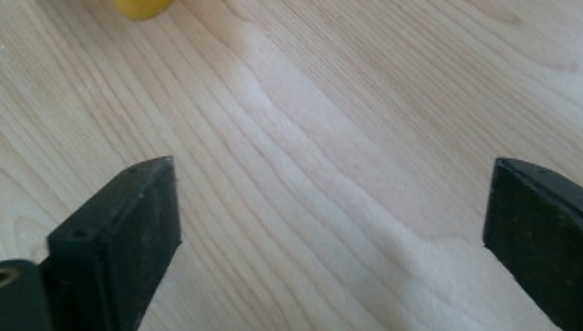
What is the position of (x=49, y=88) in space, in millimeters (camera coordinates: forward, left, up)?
(181, 110, 35)

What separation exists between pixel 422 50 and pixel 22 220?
0.608ft

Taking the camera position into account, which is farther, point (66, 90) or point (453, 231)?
point (66, 90)

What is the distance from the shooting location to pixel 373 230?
0.504 ft

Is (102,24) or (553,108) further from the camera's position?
(102,24)

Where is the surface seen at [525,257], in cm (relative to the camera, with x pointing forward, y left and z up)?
(8.2, -4.9, -1.9)

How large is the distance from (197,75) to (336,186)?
8.1cm

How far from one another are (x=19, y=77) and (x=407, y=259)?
189 millimetres

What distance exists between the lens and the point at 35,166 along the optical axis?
0.169 metres

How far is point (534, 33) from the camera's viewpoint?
178mm

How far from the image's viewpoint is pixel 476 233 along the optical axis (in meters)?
0.151

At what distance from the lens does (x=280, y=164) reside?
16.4 centimetres

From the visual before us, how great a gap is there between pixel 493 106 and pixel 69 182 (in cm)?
18.2

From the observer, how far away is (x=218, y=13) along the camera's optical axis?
19.0cm

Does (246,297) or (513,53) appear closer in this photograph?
(246,297)

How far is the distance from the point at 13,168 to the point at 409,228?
6.54 inches

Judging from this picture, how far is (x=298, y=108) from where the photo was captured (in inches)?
6.75

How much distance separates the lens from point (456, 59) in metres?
0.176

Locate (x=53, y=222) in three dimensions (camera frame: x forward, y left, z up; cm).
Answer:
(16.0, 9.6, -2.3)

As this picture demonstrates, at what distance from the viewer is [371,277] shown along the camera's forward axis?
0.148m

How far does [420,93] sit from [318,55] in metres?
0.049
